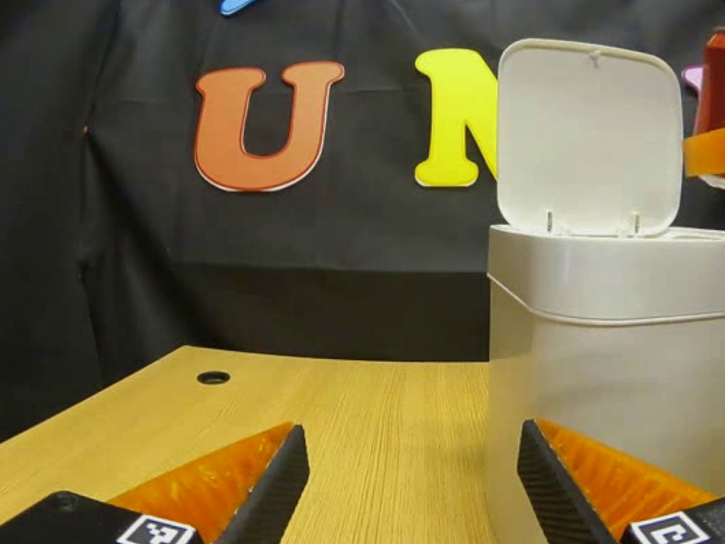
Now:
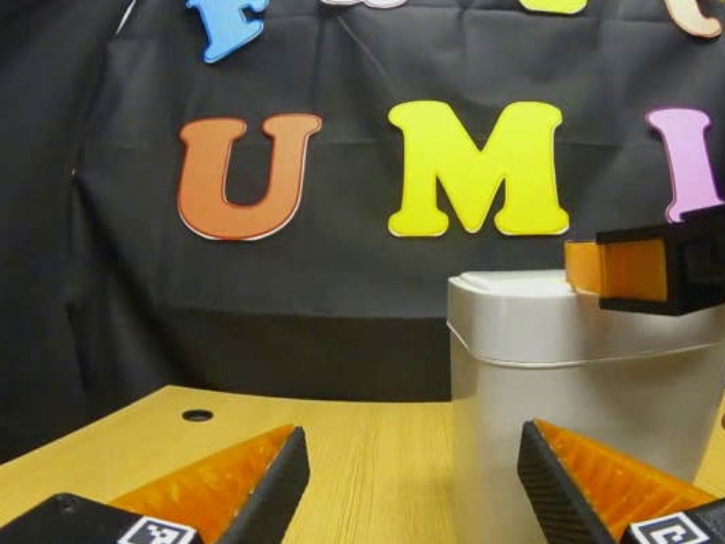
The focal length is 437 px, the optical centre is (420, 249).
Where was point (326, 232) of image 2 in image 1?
[350, 182]
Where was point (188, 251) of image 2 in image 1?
[205, 204]
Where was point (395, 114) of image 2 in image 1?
[422, 62]
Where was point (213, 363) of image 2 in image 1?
[231, 320]
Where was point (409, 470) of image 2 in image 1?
[437, 439]
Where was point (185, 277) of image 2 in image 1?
[202, 231]
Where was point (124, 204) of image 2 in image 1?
[138, 160]
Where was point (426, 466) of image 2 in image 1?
[456, 435]
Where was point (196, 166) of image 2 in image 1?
[213, 117]
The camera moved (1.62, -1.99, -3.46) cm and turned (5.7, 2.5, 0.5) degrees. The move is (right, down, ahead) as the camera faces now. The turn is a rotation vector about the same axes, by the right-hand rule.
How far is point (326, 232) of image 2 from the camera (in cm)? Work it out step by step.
In image 1: (350, 182)
Lens distortion: too large to triangulate
Estimated depth ≈ 78.2 cm
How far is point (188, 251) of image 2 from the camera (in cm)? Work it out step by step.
In image 1: (205, 204)
Lens distortion: too large to triangulate
Estimated depth ≈ 75.9 cm
